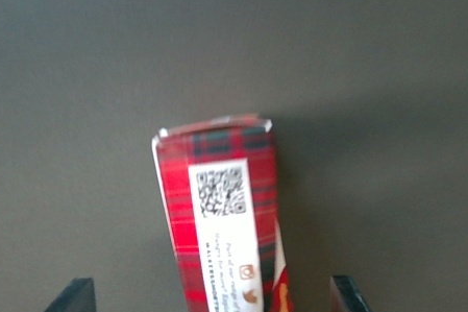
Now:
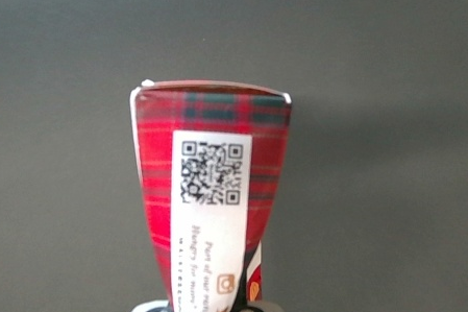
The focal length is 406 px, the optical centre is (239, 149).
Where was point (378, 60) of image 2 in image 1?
[381, 48]
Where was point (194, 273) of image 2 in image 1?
moved
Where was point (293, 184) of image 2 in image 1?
[294, 201]
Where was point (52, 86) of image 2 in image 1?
out of view
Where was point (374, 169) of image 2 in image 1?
[387, 176]
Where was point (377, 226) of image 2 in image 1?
[396, 243]
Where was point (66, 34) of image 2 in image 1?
[10, 48]
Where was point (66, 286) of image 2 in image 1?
out of view
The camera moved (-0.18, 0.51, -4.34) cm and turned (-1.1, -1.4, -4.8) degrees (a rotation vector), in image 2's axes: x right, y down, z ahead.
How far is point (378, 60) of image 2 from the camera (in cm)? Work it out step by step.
In image 1: (381, 48)
Lens distortion: small
Corrected for the turn = (381, 48) rotated by (1.1, 1.4, 4.8) degrees = (401, 52)
Disparity in x = 401 − 378 = 23 px
Pixels from centre = 401 − 239 = 162 px
Depth = (focal length × move right − pixels from centre × move ahead) ÷ disparity = (406 × (-0.18) − 162 × (-4.34)) ÷ 23 = (-73.08 − (-703.08)) ÷ 23 = 630 ÷ 23 = 27.4 cm
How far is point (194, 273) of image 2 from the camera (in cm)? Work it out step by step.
In image 1: it moved, so can't triangulate
Estimated depth ≈ 10.1 cm
